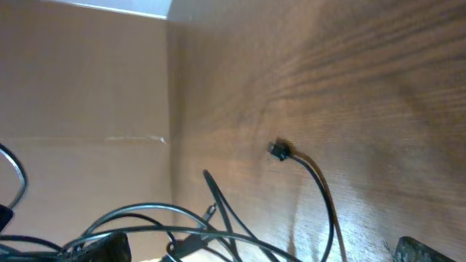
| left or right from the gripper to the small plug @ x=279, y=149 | Right |
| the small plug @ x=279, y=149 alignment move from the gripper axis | 0.5 inches right, then 1.8 inches down |
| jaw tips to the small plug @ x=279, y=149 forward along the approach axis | 7.0 inches |
